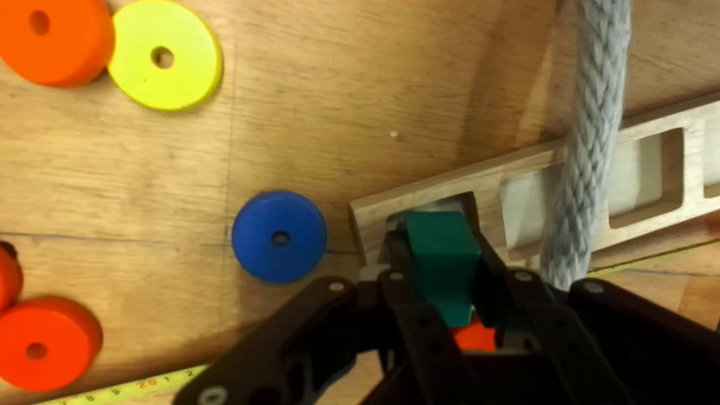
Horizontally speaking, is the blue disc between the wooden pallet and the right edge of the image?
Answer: No.
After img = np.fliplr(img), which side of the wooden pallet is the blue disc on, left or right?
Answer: Right.
